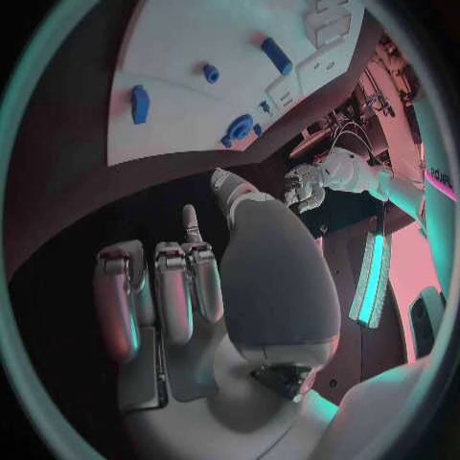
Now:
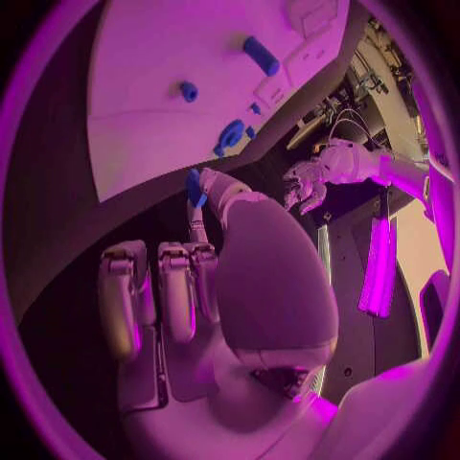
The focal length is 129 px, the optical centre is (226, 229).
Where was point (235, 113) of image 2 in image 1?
[246, 107]
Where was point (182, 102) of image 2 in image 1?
[203, 81]
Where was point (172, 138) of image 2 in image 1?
[186, 116]
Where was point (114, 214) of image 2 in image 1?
[118, 183]
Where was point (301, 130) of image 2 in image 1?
[305, 141]
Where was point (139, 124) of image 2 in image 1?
[161, 93]
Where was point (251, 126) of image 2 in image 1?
[259, 124]
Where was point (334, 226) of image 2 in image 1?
[329, 240]
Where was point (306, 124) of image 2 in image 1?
[310, 134]
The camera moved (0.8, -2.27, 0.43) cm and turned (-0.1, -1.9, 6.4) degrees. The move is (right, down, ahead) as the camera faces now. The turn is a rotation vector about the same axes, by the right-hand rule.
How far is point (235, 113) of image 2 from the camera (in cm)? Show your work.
Same point in image 1: (246, 107)
Lens distortion: too large to triangulate
Estimated depth ≈ 19.2 cm
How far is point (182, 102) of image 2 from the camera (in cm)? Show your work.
Same point in image 1: (203, 81)
Lens distortion: too large to triangulate
Estimated depth ≈ 10.4 cm
